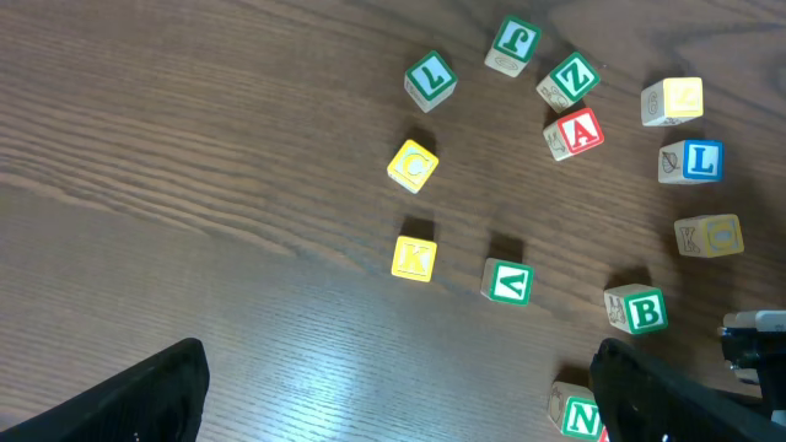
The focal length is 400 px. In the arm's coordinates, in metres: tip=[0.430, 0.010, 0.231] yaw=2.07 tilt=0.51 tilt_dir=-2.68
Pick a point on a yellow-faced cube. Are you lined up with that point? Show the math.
Yellow-faced cube: pixel (415, 251)
Spot straight below the gripper: (387, 276)
Error right in the image ~ 0.021 m
Error up in the image ~ 0.022 m
Image right, in the arm's axes = (cos(yaw), sin(yaw)) = (cos(2.07), sin(2.07)) = (-0.479, 0.878)
Image up, in the arm's axes = (-sin(yaw), cos(yaw)) = (-0.878, -0.479)
Move = error right * image right + error up * image up = 0.021 * (-0.479, 0.878) + 0.022 * (-0.878, -0.479) = (-0.029, 0.008) m
New position = tip + move = (0.430, 0.010) + (-0.029, 0.008) = (0.401, 0.018) m
Length of the move = sqrt((-0.029)**2 + 0.008**2) = 0.030 m
Lined up (within 0.02 m)? 0.030 >= 0.02, so no
